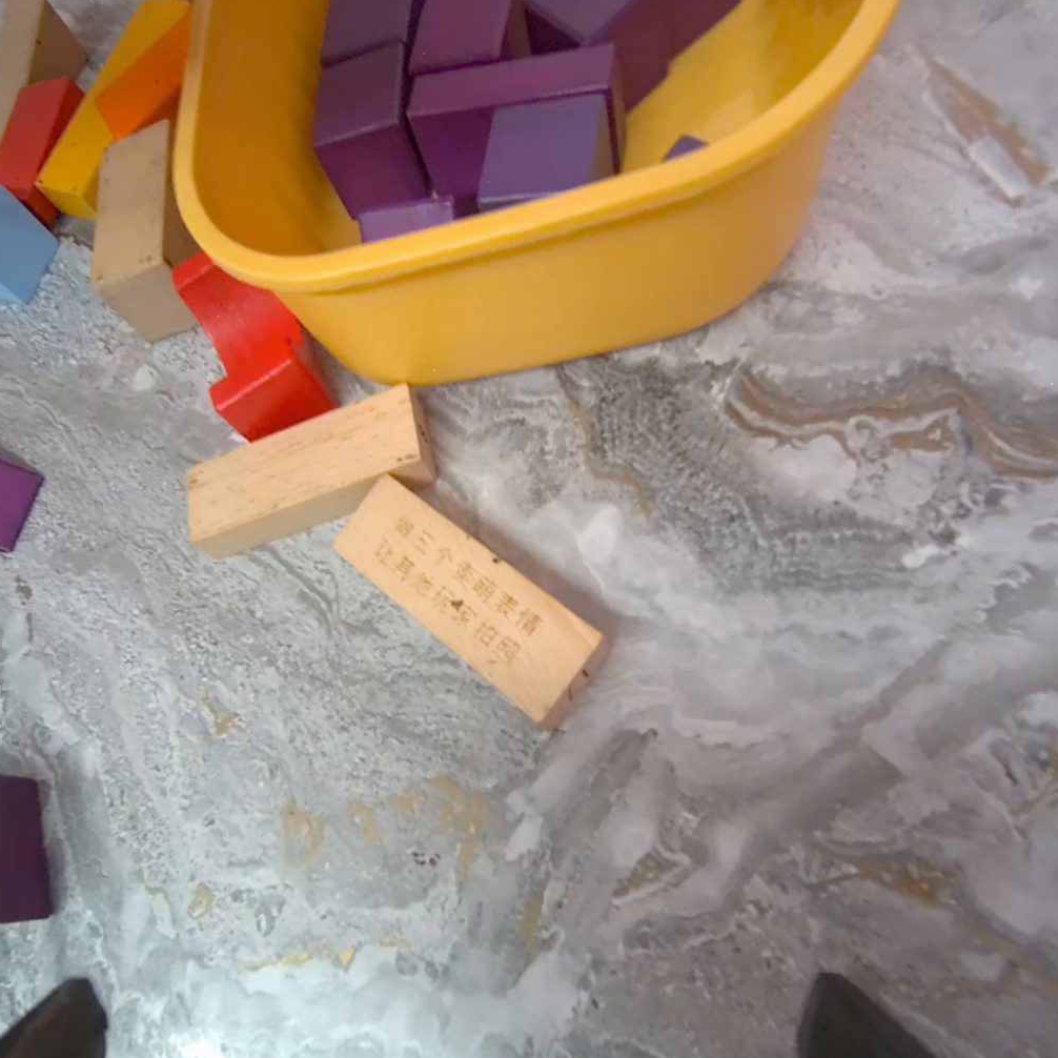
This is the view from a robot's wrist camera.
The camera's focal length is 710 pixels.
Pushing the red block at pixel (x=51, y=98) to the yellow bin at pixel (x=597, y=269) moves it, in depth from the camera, closer
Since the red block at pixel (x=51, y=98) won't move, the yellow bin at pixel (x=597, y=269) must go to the left in the image to meet it.
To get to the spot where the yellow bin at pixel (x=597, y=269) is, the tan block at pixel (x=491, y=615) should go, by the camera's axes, 22 millimeters right, 71 millimeters up and 18 millimeters back.
